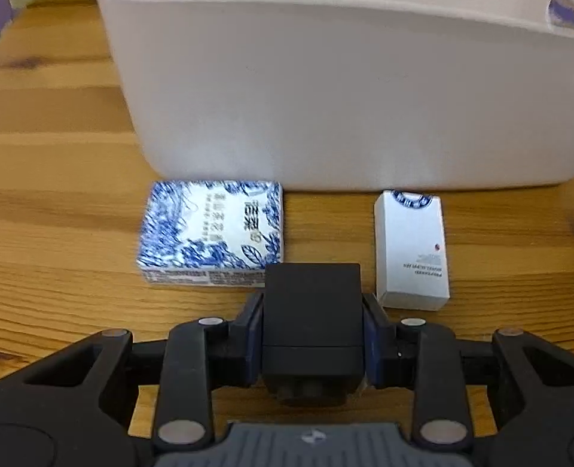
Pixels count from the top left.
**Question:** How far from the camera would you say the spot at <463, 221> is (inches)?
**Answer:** 9.2in

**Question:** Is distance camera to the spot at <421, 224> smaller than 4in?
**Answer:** no

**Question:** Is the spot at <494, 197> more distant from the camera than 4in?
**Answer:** yes

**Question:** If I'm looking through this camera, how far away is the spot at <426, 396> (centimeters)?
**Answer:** 7.2cm

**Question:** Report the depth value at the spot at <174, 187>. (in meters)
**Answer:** 0.208m

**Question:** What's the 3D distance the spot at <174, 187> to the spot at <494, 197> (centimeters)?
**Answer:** 18.0cm

